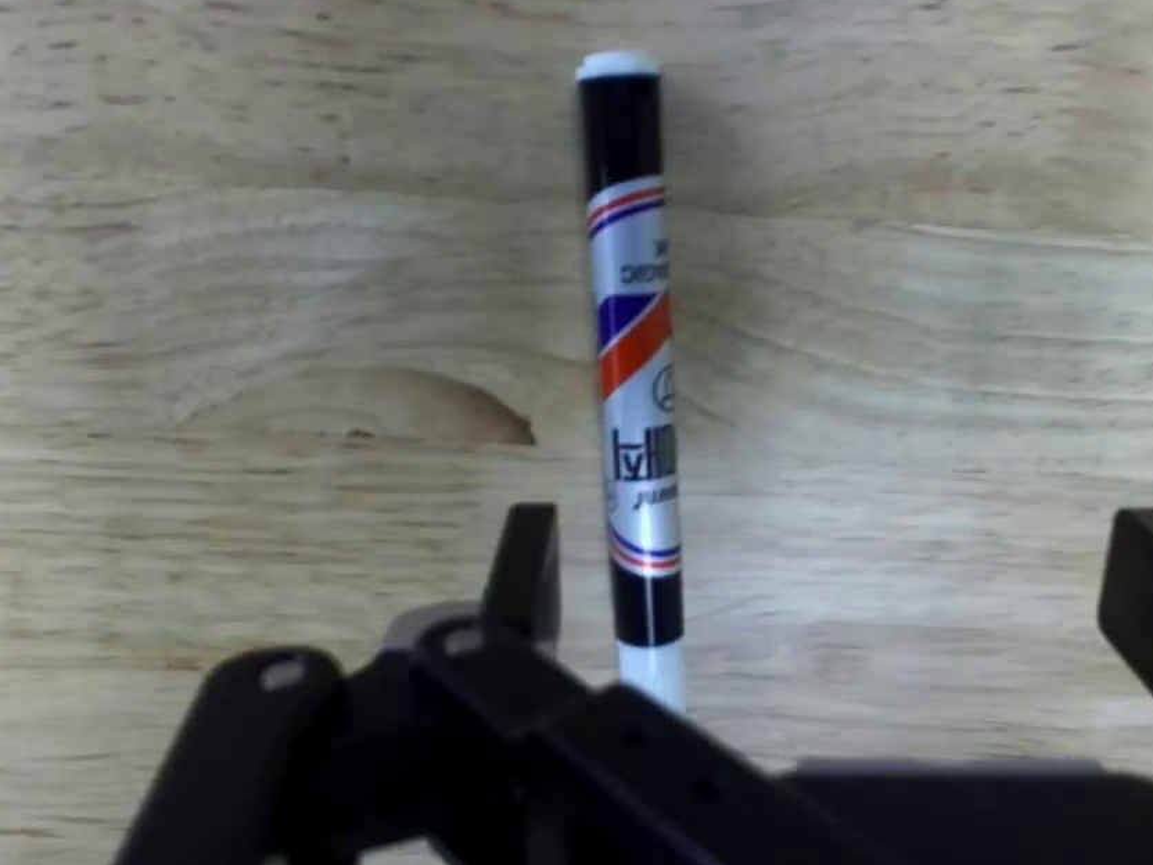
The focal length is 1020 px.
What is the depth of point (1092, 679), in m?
0.231
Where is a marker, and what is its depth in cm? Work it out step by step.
Pixel: (635, 361)
Edges: (598, 383), (673, 379)
Apparent span = sqrt((673 - 598)**2 + (383 - 379)**2) = 75 px
True span ~ 1.5 cm
Distance from the camera = focal length * true span / apparent span = 1020 * 1.5 / 75 = 20.4 cm
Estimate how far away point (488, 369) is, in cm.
21.5
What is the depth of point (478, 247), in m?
0.209
